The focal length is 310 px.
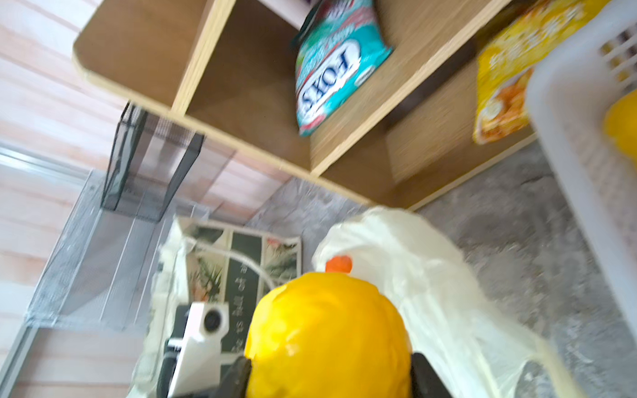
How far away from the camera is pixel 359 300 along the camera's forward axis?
80 millimetres

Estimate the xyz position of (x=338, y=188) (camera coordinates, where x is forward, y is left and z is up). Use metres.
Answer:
(0.367, -0.023, 0.012)

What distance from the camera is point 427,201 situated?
1.304 feet

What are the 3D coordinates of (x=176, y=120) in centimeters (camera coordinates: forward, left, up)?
(28.1, 13.0, 6.7)

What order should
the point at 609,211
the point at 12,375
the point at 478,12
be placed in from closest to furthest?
the point at 609,211, the point at 478,12, the point at 12,375

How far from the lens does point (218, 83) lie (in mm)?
320

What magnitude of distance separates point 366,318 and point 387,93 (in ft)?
0.754

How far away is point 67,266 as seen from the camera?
687 mm

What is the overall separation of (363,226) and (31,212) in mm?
911

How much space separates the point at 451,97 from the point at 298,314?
40.5cm

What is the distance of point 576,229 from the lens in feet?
0.878

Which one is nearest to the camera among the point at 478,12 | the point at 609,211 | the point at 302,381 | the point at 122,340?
the point at 302,381

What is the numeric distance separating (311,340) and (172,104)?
259 millimetres

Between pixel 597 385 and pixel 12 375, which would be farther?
pixel 12 375

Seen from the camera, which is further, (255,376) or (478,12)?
(478,12)

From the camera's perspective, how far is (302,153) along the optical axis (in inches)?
13.83

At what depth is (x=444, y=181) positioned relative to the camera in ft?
1.238

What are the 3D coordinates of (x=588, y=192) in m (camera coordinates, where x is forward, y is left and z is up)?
(0.182, -0.165, 0.004)

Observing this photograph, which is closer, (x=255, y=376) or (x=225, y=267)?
(x=255, y=376)

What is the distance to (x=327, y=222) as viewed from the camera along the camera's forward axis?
0.604 m

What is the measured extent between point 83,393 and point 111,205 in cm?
40.2

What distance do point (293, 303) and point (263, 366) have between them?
0.016m

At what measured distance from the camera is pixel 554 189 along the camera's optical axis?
291mm
